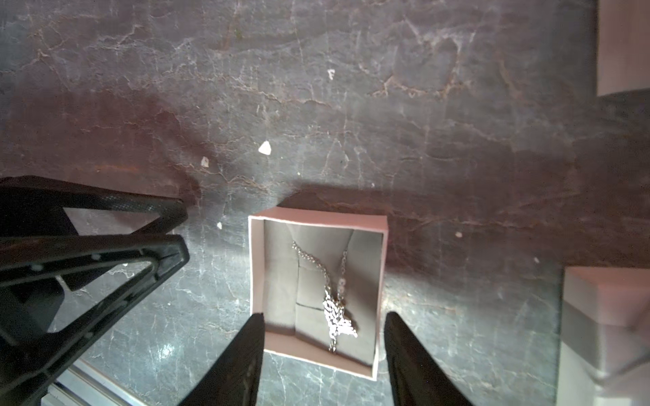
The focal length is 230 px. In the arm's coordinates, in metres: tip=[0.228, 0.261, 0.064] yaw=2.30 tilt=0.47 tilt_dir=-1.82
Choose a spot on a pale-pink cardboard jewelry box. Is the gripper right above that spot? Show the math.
Pale-pink cardboard jewelry box: pixel (281, 344)
Where the gripper would land: (337, 293)
Error right in the image ~ -0.032 m
Error up in the image ~ -0.029 m
Image right, in the arm's axes = (cos(yaw), sin(yaw)) = (cos(2.30), sin(2.30)) = (-0.666, 0.746)
Image up, in the arm's axes = (-sin(yaw), cos(yaw)) = (-0.746, -0.666)
Move = error right * image right + error up * image up = -0.032 * (-0.666, 0.746) + (-0.029) * (-0.746, -0.666) = (0.043, -0.005) m
Goal = tip + move = (0.228, 0.261) + (0.043, -0.005) = (0.271, 0.256) m
Length of the move = sqrt(0.043**2 + (-0.005)**2) = 0.043 m
Lined up (within 0.02 m)? 0.043 >= 0.02, so no
